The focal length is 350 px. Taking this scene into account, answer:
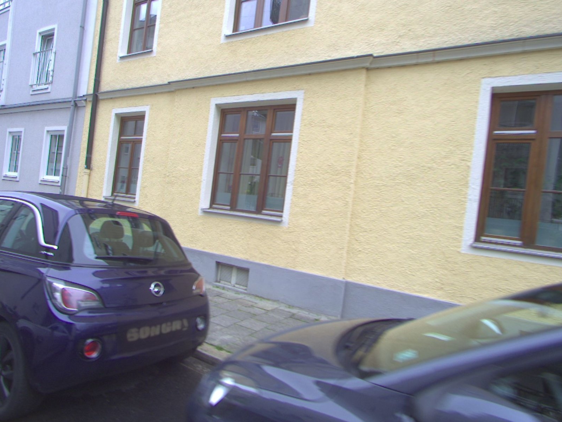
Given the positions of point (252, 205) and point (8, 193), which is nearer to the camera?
point (252, 205)

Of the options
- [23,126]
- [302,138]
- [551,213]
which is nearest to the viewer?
[551,213]

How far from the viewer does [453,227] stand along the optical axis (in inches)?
185

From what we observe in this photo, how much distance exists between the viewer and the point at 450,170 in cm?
477

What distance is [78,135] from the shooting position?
9.12 m

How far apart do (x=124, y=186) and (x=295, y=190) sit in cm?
497

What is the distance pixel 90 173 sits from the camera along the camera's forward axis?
8.67m

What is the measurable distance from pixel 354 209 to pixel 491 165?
72.7 inches

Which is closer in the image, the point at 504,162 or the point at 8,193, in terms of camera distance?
the point at 504,162

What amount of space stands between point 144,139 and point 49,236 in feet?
19.1

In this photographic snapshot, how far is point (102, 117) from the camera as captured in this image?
862 centimetres

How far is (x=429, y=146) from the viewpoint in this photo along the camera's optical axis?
193 inches

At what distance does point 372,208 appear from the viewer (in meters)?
5.21

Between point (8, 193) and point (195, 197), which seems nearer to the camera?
point (195, 197)

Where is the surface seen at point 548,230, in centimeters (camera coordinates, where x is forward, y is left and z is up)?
(438, -329, -23)

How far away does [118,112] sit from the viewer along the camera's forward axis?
8364 millimetres

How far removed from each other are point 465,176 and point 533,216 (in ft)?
2.94

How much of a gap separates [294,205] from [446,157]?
2334mm

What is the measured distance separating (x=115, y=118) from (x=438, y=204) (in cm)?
748

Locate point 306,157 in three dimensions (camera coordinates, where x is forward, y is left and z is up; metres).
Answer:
(5.73, -0.41, 0.84)

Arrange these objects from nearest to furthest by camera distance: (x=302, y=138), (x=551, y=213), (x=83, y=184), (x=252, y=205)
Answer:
(x=551, y=213) → (x=302, y=138) → (x=252, y=205) → (x=83, y=184)

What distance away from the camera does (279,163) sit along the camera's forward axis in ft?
22.1

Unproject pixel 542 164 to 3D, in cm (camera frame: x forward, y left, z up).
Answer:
(440, -322, 55)
